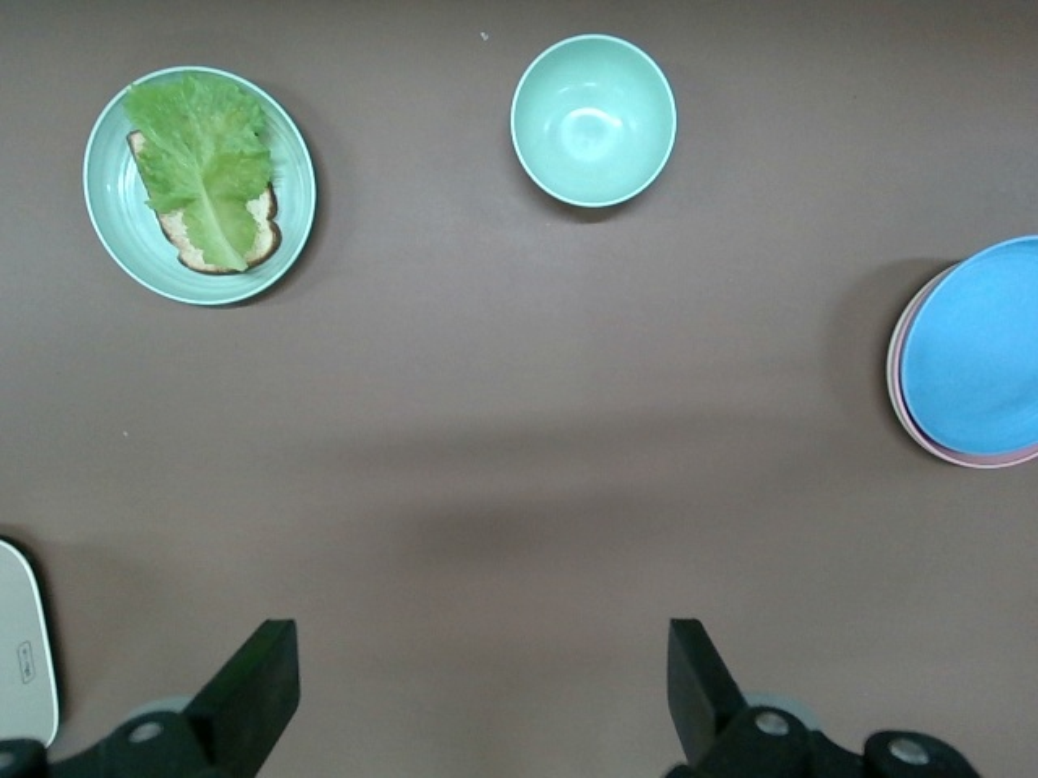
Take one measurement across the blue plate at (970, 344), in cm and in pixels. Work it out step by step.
Actual size ≈ 17.9 cm
Edge pixels: (969, 258), (969, 453)
Size in the image = 453 − 258 = 195 px
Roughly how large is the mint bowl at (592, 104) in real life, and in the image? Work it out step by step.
Actual size ≈ 13.7 cm
Edge pixels: (593, 34), (593, 206)
Size in the image = 206 − 34 = 172 px
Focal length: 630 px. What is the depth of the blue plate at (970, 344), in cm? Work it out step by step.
Depth = focal length × actual size ÷ size in the image = 630 × 17.9 ÷ 195 = 57.8 cm
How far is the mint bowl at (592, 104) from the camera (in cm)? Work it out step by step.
Depth = focal length × actual size ÷ size in the image = 630 × 13.7 ÷ 172 = 50.2 cm
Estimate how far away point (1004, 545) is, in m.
0.616
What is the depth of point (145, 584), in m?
0.612
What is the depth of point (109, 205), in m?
0.551
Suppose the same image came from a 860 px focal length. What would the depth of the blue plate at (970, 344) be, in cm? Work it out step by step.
Depth = focal length × actual size ÷ size in the image = 860 × 17.9 ÷ 195 = 78.9 cm
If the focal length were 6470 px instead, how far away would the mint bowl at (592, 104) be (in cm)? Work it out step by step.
Depth = focal length × actual size ÷ size in the image = 6470 × 13.7 ÷ 172 = 515.3 cm
